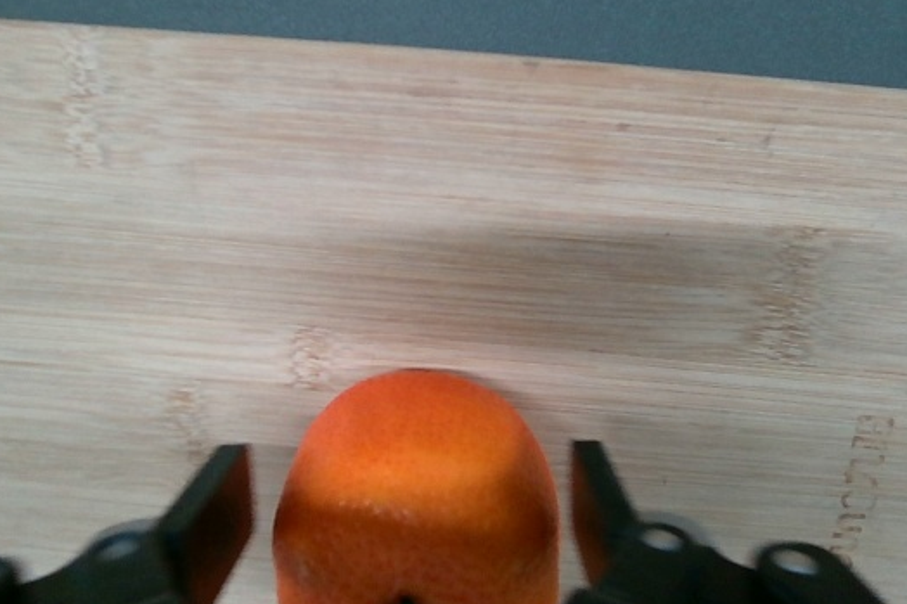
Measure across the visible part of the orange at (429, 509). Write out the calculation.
Physical size: about 6.3 cm
Edges: (277, 509), (558, 509)
Size in pixels = 558 - 277 = 281 px
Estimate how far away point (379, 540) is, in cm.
13.3
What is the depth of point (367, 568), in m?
0.133
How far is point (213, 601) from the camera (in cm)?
13.1
